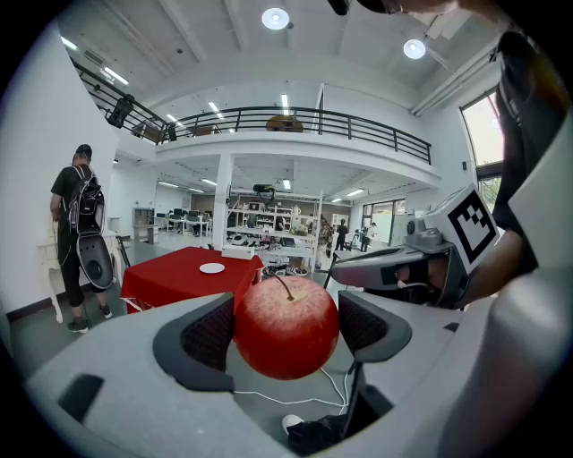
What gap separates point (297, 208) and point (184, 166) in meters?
4.37

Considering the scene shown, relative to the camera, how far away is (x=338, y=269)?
0.15 meters

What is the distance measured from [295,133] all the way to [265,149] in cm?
67.7

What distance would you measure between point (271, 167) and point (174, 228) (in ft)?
20.61

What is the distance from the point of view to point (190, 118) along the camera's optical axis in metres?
2.66

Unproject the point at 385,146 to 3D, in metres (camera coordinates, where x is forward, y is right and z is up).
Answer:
(2.591, 2.456, 2.012)

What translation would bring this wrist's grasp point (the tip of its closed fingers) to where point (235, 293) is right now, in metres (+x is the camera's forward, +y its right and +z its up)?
(0.468, -0.243, -0.260)

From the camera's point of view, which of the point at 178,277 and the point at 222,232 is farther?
the point at 222,232

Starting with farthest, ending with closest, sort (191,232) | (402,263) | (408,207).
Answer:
(191,232)
(408,207)
(402,263)

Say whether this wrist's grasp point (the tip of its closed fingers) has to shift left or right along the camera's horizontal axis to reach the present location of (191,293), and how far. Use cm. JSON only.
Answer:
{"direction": "left", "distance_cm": 43.3}

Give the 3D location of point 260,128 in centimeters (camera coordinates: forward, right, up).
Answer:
(287.3, -61.4, 245.6)

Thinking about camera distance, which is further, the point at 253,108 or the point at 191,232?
the point at 191,232

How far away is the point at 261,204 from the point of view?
114.50 inches

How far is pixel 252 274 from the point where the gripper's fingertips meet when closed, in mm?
966

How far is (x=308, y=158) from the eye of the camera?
2.63 meters

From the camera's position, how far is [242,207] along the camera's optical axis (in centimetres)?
302.9

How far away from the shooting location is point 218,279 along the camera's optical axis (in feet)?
2.20

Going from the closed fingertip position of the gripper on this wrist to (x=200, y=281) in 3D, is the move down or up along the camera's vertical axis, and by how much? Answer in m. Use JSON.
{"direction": "down", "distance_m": 0.232}

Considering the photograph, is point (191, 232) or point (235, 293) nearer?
point (235, 293)

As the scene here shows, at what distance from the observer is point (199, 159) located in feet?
10.30

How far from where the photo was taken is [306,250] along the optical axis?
324.8 cm

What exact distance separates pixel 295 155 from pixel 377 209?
17.750 feet

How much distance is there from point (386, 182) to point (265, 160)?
13.161 ft

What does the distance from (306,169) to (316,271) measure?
291.1 centimetres

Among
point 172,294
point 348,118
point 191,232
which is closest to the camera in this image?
point 172,294

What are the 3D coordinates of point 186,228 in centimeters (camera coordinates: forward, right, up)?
(624.0, -525.9, -5.6)

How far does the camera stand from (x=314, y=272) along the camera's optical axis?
110.04 inches
